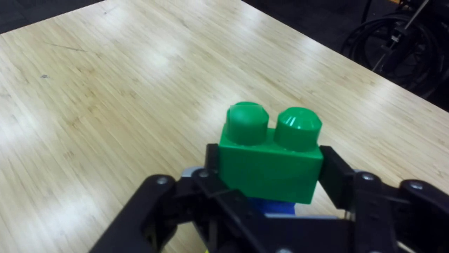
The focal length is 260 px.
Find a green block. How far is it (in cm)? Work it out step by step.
Pixel: (268, 172)
Opposite edges: (218, 146), (322, 158)
Span in pixels = √((322 - 218)² + (158 - 146)²) = 105 px
Actual span ≈ 6.0 cm
Distance = focal length × actual span / span in pixels = 260 × 6.0 / 105 = 14.9 cm
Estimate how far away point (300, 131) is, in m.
0.144
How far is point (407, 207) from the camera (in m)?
0.113
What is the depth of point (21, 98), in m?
0.293
